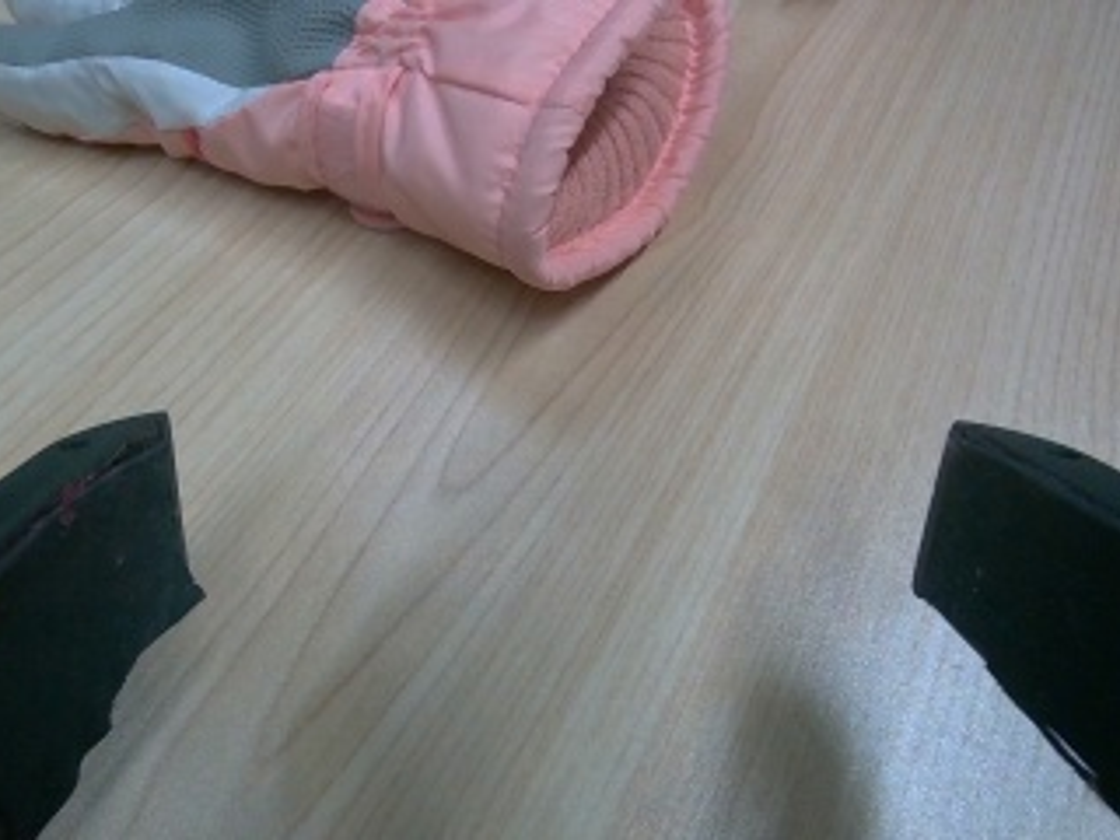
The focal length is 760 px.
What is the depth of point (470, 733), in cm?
10.8
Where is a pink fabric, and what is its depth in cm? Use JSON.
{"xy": [502, 120], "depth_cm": 13.1}
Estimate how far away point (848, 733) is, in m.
0.105
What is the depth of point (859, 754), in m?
0.103
